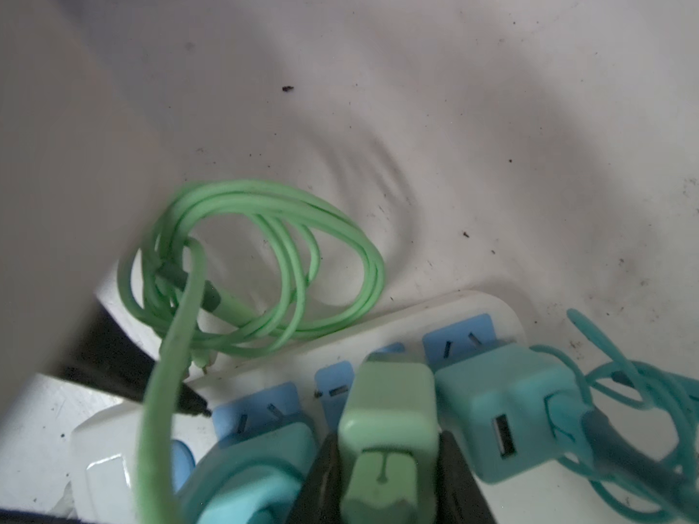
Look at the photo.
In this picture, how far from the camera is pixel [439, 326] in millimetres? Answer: 139 millimetres
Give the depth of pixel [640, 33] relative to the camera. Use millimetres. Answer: 173 millimetres
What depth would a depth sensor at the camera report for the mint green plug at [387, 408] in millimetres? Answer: 80 millimetres
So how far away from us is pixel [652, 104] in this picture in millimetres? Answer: 171 millimetres
